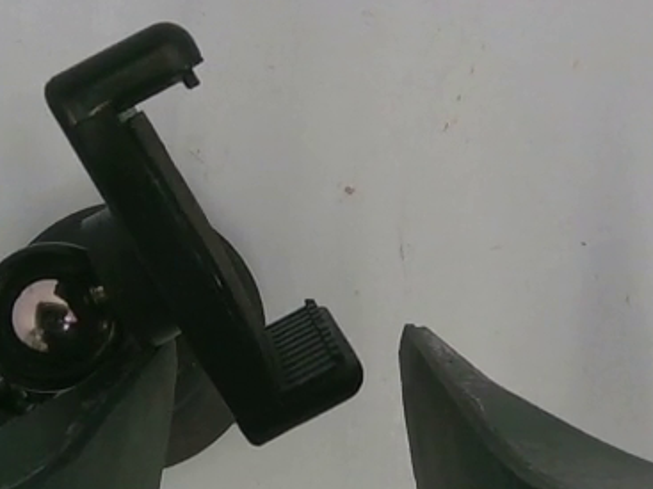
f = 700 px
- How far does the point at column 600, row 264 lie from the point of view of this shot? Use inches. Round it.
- Around 14 inches.
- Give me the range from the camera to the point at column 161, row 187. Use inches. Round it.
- Roughly 5 inches from the viewpoint.
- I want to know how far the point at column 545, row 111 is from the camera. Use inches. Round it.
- Depth: 14 inches.
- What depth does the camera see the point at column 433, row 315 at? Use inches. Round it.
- I'd estimate 13 inches.
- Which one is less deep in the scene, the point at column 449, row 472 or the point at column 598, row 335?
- Closer: the point at column 449, row 472
